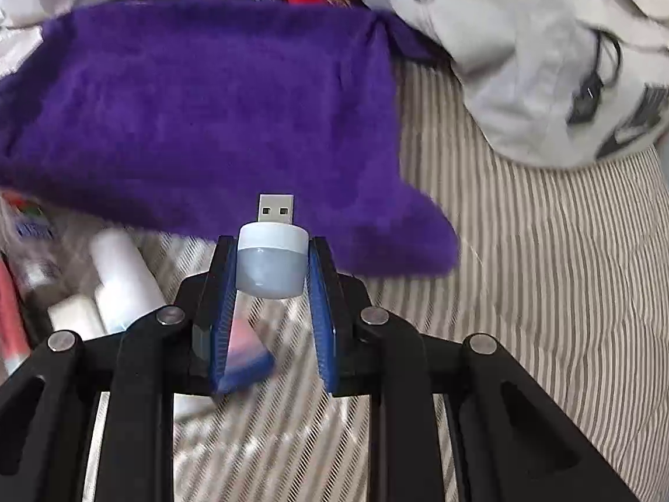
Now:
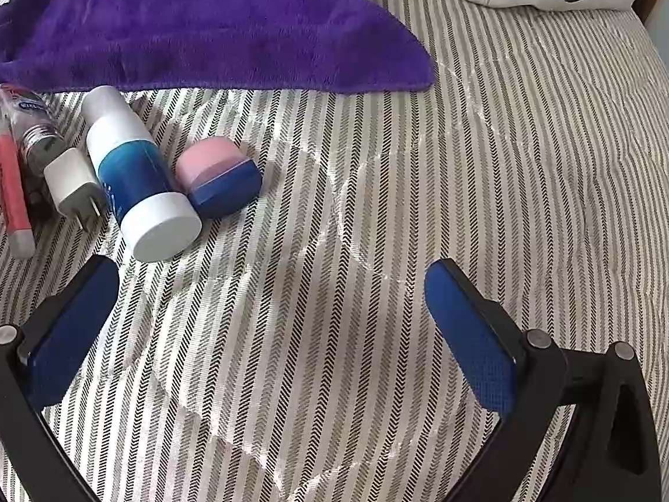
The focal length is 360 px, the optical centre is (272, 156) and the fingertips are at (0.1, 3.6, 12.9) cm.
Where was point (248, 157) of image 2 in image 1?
[262, 342]
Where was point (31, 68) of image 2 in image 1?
[34, 170]
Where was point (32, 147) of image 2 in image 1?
[31, 285]
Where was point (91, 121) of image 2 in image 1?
[101, 277]
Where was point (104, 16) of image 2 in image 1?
[118, 115]
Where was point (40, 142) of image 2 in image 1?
[41, 285]
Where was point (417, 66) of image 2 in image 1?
[443, 250]
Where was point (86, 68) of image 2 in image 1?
[95, 193]
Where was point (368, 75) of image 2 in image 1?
[393, 264]
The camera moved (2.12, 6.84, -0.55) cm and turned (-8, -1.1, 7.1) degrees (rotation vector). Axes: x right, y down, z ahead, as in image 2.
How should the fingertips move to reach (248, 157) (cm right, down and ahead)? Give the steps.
In image 1: (262, 342)
Lens distortion: too large to triangulate
Estimated depth ≈ 18.9 cm
Right of the camera = (x - centre x) · depth / focal length = (248 - 272) · 18.9 / 360 = -1.3 cm
Down from the camera = (y - centre y) · depth / focal length = (157 - 156) · 18.9 / 360 = 0.1 cm
From the fingertips = (right, down, depth) - fingertips = (-1.3, 0.1, 18.9) - (0.1, 3.6, 12.9) = (-1.4, -3.5, 6.0) cm
Would closing now pinch that exact spot? no
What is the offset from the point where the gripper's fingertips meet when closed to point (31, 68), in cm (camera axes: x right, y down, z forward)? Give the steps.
In image 1: (34, 170)
Lens distortion: too large to triangulate
Estimated depth ≈ 20.9 cm
Right of the camera ≈ -17.2 cm
Down from the camera ≈ -6.3 cm
From the fingertips = (right, down, depth) - fingertips = (-17.2, -6.3, 20.9) - (0.1, 3.6, 12.9) = (-17.3, -9.9, 8.0) cm
Would closing now pinch that exact spot? no
